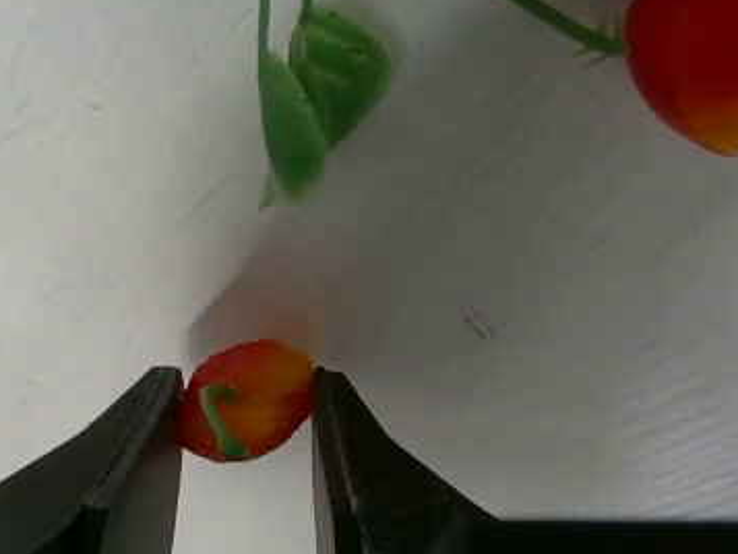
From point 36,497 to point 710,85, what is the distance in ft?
0.273

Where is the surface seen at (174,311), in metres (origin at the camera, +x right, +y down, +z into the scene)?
(-0.036, 0.006, 0.147)

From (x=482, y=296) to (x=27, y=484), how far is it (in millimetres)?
78

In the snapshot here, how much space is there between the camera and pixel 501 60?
10.8 cm

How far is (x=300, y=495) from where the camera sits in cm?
18.3

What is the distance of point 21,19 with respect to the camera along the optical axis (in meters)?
0.111

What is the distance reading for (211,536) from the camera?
0.659ft

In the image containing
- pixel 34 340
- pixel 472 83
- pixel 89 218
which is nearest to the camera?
pixel 472 83

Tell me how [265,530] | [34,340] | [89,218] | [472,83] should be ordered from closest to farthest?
1. [472,83]
2. [89,218]
3. [34,340]
4. [265,530]

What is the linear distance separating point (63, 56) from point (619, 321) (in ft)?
0.314

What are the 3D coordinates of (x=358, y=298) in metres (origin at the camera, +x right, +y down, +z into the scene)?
(-0.002, 0.004, 0.140)

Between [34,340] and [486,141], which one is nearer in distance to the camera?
[486,141]

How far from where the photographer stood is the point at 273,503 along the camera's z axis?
0.187 m

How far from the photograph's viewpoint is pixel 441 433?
0.161 meters

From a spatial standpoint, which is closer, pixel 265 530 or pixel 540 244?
pixel 540 244

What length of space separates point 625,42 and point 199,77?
0.185 feet

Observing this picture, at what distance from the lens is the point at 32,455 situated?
0.613 feet

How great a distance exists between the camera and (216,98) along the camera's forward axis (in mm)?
116

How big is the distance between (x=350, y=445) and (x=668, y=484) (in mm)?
87

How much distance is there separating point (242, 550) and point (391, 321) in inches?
3.71

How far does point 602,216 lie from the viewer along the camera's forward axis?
12.3 cm

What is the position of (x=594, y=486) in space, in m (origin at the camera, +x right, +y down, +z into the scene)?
(0.045, 0.042, 0.167)
